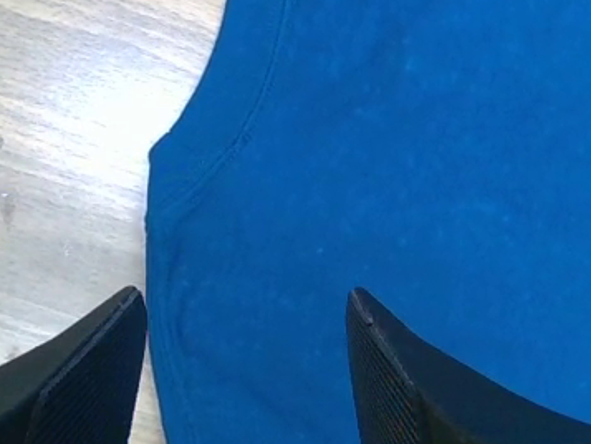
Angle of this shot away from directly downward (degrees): 6
